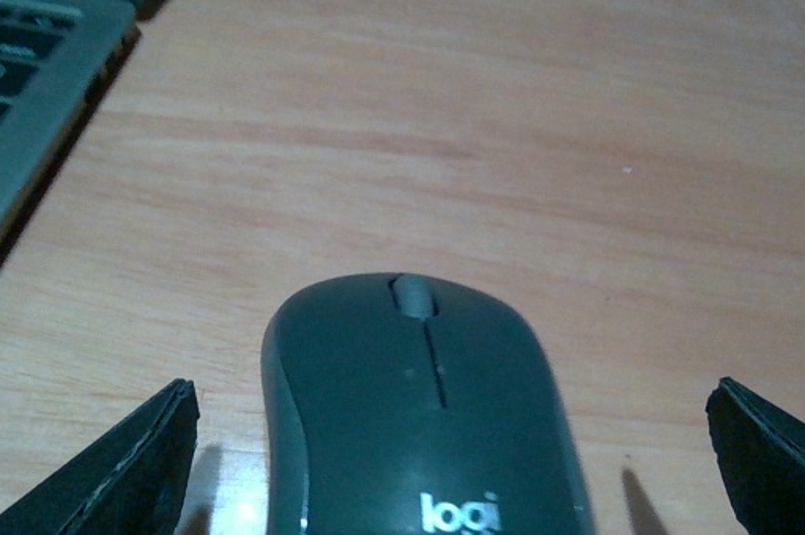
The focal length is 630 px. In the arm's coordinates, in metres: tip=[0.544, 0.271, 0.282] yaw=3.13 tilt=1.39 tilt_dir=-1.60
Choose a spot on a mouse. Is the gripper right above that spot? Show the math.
Mouse: at (427, 463)
Spot straight below the gripper: (443, 411)
Gap right in the picture ≈ -0.003 m
Gap up in the picture ≈ -0.009 m
Picture right, in the arm's axes = (cos(yaw), sin(yaw)) = (cos(3.13), sin(3.13)) = (-1.000, 0.012)
Picture up, in the arm's axes = (-sin(yaw), cos(yaw)) = (-0.012, -1.000)
Move = gap right × picture right + gap up × picture up = -0.003 × (-1.000, 0.012) + (-0.009) × (-0.012, -1.000) = (0.003, 0.009) m
Target = tip + move = (0.544, 0.271) + (0.003, 0.009) = (0.547, 0.280) m
Length of the move = √(0.003² + 0.009²) = 0.009 m
Lined up (within 0.02 m)? 0.009 < 0.02, so yes
